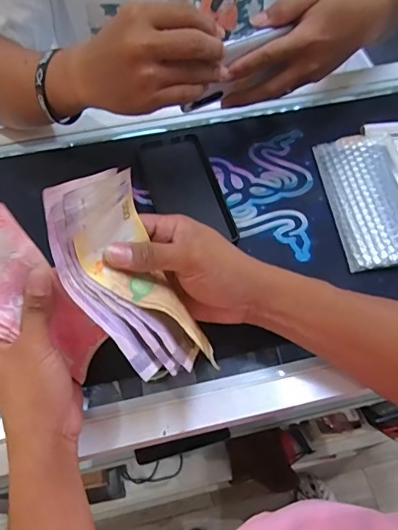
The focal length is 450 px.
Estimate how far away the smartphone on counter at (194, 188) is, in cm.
50.1
